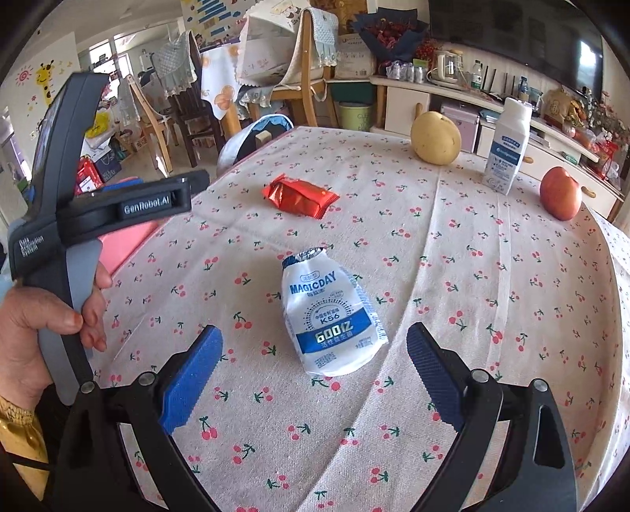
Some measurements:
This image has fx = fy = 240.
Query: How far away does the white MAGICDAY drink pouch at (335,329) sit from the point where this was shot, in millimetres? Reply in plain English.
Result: The depth of the white MAGICDAY drink pouch at (335,329) is 143 mm.
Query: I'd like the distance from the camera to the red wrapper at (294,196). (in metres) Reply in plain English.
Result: Along the camera's viewing axis, the red wrapper at (294,196) is 0.253 m out.
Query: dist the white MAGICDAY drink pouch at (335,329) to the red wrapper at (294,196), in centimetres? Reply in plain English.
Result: A straight line from the white MAGICDAY drink pouch at (335,329) to the red wrapper at (294,196) would be 16.0 cm long.
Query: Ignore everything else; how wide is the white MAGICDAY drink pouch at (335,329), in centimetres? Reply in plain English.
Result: The real-world width of the white MAGICDAY drink pouch at (335,329) is close to 5.6 cm.
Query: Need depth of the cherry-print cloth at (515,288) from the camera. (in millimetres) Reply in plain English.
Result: The cherry-print cloth at (515,288) is at a depth of 165 mm.
